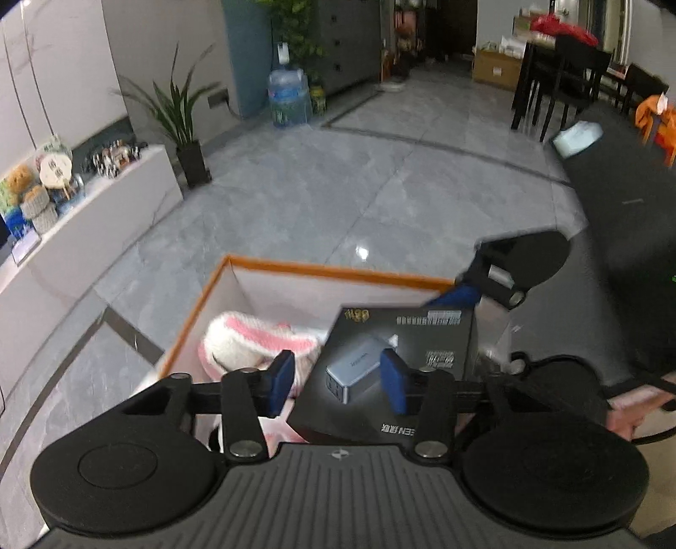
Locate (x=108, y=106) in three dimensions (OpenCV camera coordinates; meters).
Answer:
(-0.938, -0.760, 0.856)

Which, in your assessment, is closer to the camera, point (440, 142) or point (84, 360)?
point (84, 360)

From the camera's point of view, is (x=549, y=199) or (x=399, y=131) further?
(x=399, y=131)

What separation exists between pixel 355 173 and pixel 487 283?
43.57 inches

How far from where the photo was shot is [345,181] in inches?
47.60

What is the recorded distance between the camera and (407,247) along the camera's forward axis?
0.962 m

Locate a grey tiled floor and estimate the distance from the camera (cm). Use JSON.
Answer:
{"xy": [338, 190], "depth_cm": 117.4}

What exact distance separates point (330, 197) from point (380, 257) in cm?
36.2

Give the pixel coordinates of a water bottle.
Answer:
(290,99)

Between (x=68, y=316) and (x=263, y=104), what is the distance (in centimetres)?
151.7

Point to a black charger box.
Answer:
(392, 338)

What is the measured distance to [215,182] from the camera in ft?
4.252

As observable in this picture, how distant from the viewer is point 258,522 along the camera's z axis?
4.2 centimetres

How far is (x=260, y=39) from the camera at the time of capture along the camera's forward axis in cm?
129.5

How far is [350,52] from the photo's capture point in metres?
1.638

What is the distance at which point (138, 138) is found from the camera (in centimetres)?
106.5

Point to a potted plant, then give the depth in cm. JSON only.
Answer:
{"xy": [185, 126], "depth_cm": 110.8}

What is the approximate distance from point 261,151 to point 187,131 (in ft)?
1.368

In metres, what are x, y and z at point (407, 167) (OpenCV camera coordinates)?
(0.293, -0.540, 1.263)

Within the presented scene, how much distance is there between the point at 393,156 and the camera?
4.376ft

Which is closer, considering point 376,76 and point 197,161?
point 197,161

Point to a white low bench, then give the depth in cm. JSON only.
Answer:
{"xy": [85, 223], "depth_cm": 83.4}
